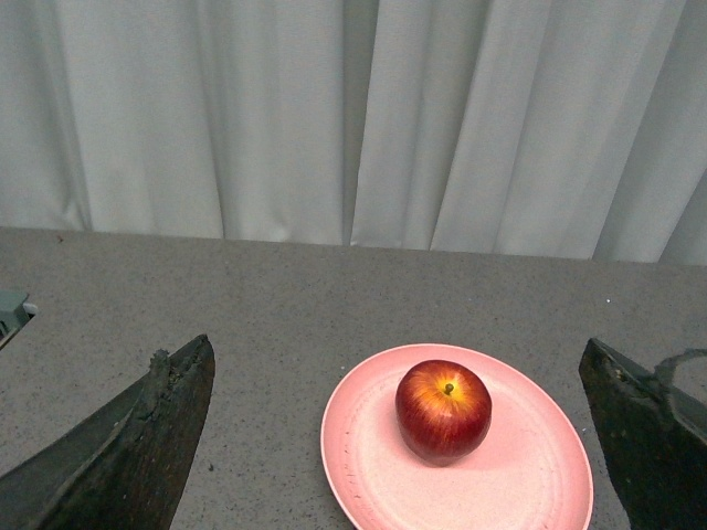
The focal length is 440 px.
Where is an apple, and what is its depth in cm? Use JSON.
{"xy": [443, 400], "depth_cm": 35.6}
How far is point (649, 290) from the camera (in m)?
0.650
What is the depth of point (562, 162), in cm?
62.4
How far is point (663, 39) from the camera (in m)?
0.540
